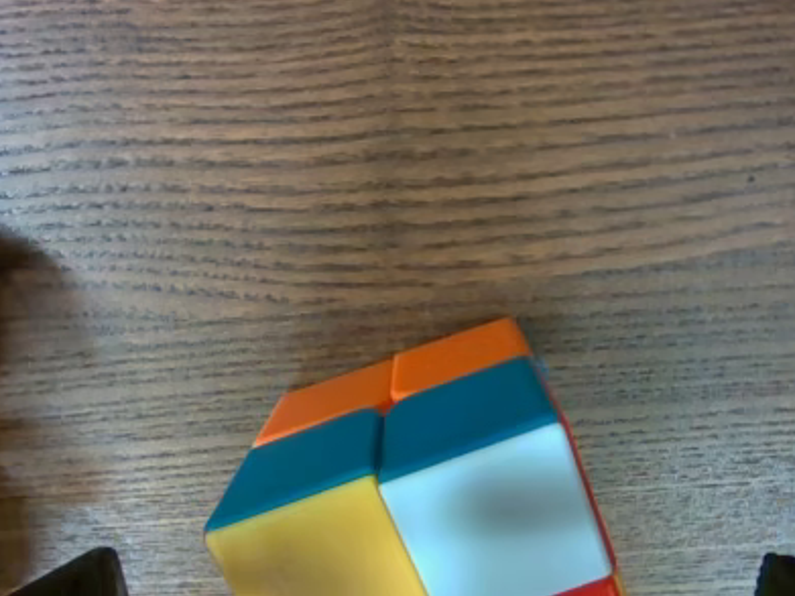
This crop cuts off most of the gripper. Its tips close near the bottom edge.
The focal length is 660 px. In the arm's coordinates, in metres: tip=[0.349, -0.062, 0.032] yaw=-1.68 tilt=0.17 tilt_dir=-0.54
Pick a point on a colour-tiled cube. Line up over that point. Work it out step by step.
Colour-tiled cube: at (407, 544)
Going straight down, the gripper lands at: (444, 583)
Error right in the picture ~ -0.005 m
Error up in the picture ~ 0.009 m
Picture right, in the arm's axes = (cos(yaw), sin(yaw)) = (cos(-1.68), sin(-1.68)) = (-0.109, -0.994)
Picture up, in the arm's axes = (-sin(yaw), cos(yaw)) = (0.994, -0.109)
Move = error right * picture right + error up * picture up = -0.005 * (-0.109, -0.994) + 0.009 * (0.994, -0.109) = (0.009, 0.004) m
Target = tip + move = (0.349, -0.062) + (0.009, 0.004) = (0.358, -0.058) m
Distance to move = sqrt(0.009**2 + 0.004**2) = 0.010 m
Lined up before moving (within 0.02 m)? 0.010 < 0.02, so yes
